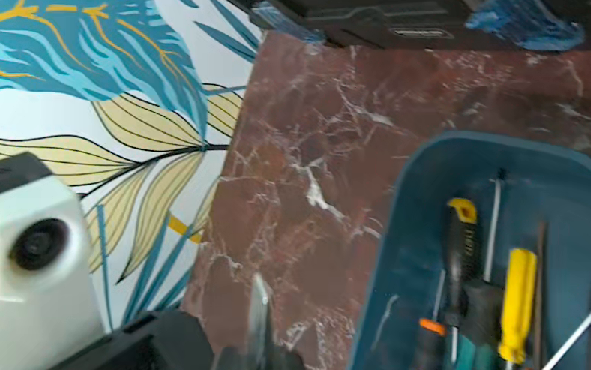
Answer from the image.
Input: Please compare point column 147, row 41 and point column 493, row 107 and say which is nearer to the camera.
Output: Point column 493, row 107.
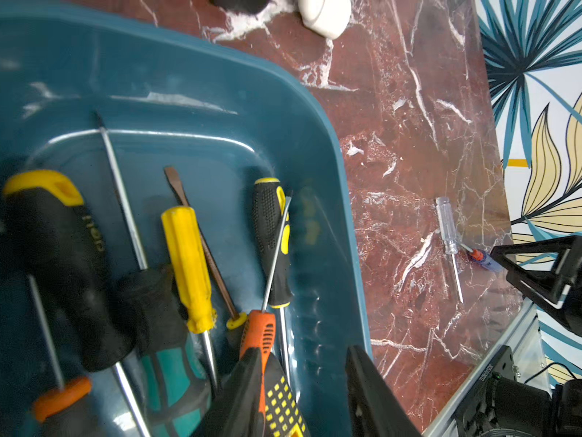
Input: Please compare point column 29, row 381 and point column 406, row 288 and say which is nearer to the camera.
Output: Point column 29, row 381.
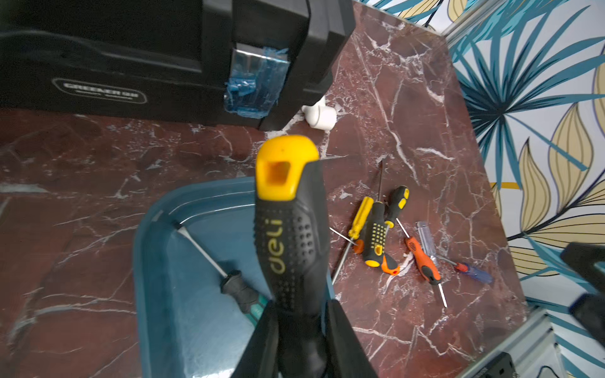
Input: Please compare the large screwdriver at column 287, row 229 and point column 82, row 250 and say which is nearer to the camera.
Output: The large screwdriver at column 287, row 229.
